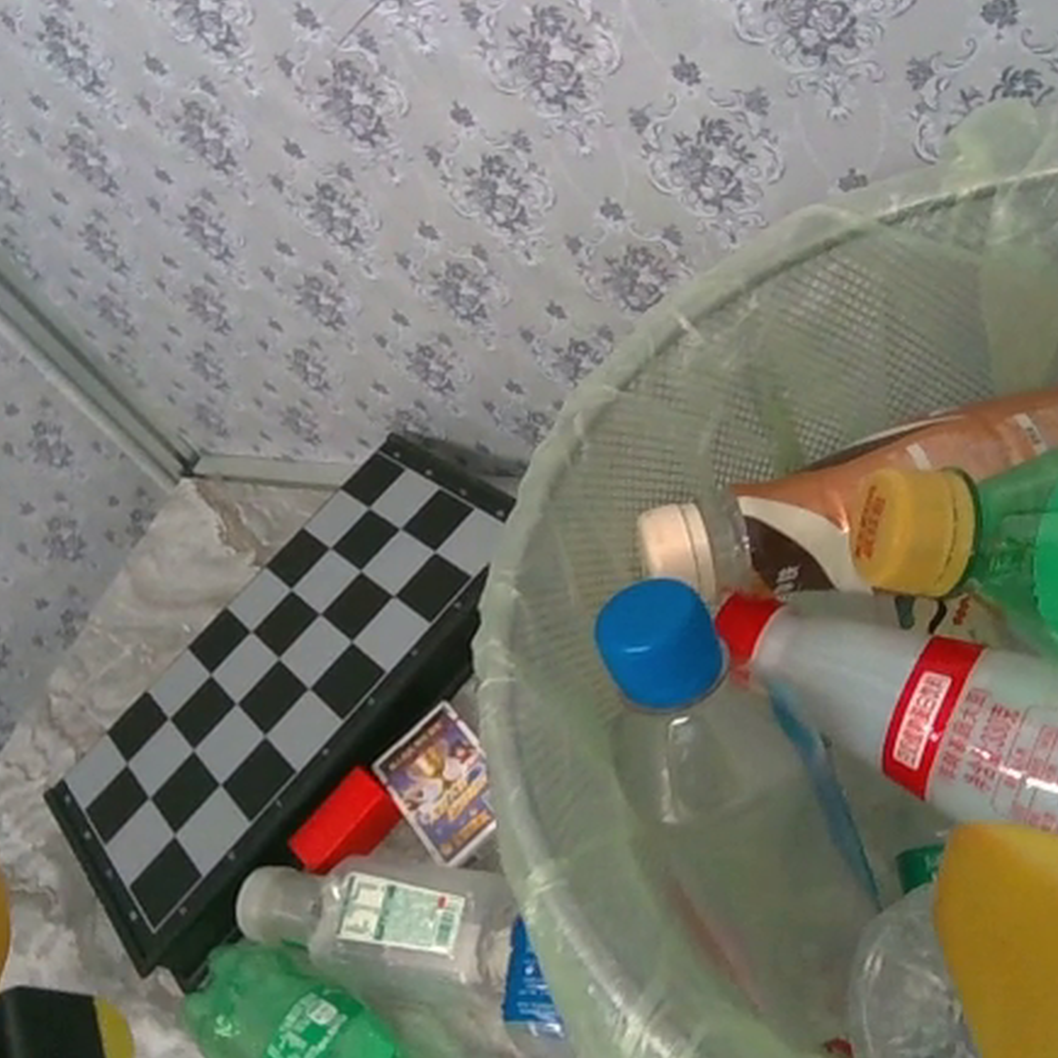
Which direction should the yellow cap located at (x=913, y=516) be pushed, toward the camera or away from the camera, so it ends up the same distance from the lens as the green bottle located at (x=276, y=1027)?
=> Away from the camera.
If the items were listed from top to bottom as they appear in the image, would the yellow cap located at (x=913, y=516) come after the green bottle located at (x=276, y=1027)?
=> No.
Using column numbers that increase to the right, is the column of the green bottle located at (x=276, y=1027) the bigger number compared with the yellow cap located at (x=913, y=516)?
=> No.
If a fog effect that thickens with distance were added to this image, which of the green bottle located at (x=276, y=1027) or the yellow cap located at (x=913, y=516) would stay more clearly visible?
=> The yellow cap.
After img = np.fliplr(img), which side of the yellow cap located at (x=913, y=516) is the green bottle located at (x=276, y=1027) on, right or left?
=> Right.
